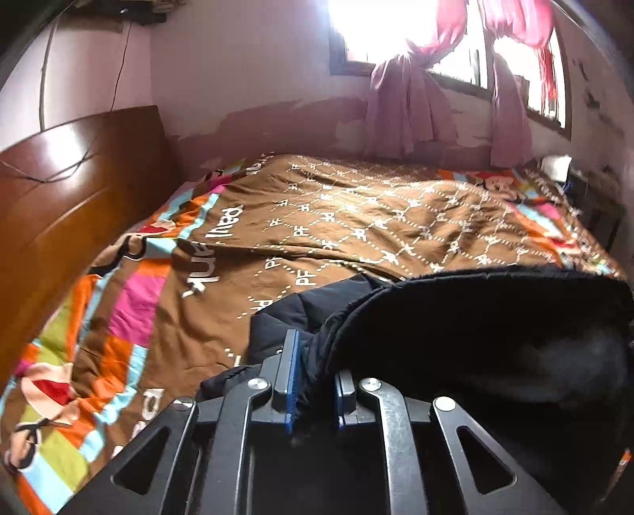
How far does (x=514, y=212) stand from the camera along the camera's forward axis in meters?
0.455

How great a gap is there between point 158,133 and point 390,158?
1.104 meters

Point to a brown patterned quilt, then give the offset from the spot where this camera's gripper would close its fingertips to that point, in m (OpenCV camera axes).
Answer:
[357,222], offset (0.081, -0.132, 0.326)

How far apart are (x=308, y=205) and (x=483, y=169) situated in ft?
3.782

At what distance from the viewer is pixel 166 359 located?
0.305 metres

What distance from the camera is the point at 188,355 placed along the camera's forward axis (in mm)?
300

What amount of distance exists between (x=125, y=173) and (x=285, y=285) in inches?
33.02

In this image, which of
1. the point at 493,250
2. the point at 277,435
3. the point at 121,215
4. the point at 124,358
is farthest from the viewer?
the point at 121,215

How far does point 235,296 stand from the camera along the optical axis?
336mm

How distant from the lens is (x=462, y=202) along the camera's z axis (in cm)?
50.1

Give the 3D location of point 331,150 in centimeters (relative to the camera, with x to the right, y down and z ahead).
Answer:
(7.5, -57.7, 104.3)

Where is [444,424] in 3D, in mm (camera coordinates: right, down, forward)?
(36, 42, 51)

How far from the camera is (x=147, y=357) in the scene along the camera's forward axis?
0.308 meters

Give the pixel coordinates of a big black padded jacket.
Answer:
[476, 337]

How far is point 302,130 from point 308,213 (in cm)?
73.2

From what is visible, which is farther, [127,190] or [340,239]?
[127,190]

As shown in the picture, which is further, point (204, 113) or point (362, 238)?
point (204, 113)

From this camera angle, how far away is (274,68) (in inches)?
31.53

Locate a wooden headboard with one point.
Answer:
(71, 190)

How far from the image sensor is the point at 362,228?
0.445 metres
